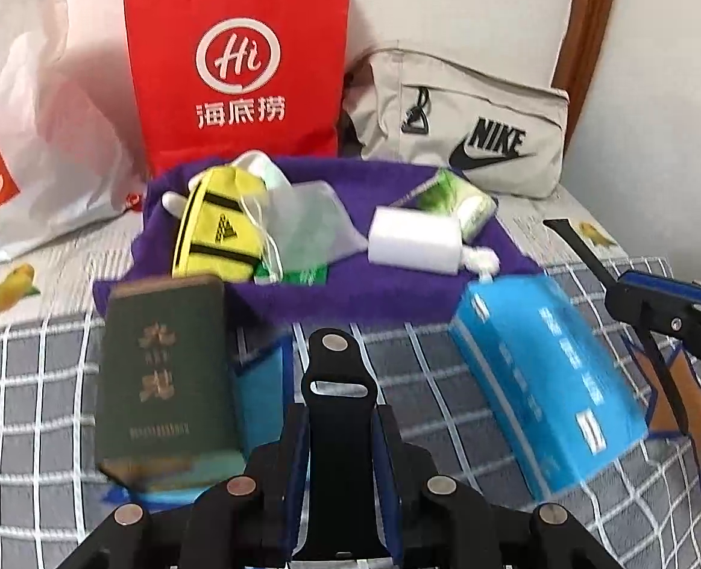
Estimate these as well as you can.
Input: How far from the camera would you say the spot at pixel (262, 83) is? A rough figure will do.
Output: It's about 34 centimeters away.
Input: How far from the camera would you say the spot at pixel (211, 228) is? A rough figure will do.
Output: It's about 28 centimeters away.
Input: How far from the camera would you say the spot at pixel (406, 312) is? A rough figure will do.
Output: It's about 28 centimeters away.
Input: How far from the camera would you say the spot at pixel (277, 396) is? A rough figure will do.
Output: It's about 23 centimeters away.
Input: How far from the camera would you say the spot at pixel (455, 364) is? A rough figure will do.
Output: It's about 27 centimeters away.
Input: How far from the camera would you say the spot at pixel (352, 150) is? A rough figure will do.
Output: It's about 49 centimeters away.
